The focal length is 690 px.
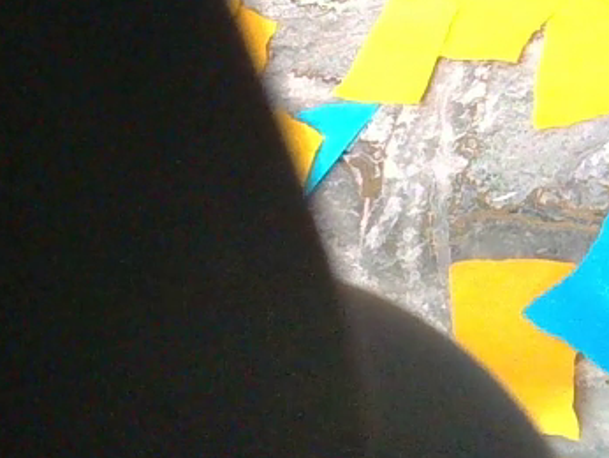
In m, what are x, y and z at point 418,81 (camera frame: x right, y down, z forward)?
(0.052, -0.068, 0.318)

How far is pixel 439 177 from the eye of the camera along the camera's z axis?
0.30m

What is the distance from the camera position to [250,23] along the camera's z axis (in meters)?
0.40

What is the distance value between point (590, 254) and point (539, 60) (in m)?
0.08

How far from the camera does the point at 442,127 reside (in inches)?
12.11

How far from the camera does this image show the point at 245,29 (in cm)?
39.9

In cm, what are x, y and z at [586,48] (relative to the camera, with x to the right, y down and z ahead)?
(11.1, -7.2, 27.7)

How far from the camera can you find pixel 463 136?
11.82 inches

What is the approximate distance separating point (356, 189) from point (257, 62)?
4.26 inches

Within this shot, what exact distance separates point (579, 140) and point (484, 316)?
76 millimetres

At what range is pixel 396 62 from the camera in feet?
1.07

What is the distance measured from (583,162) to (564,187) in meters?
0.01

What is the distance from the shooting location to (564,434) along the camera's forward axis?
0.823ft

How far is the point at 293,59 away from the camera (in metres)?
0.37

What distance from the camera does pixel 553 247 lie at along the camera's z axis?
269 millimetres

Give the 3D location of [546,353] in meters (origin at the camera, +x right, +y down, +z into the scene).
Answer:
(0.084, 0.043, 0.257)

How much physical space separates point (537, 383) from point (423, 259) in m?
0.07
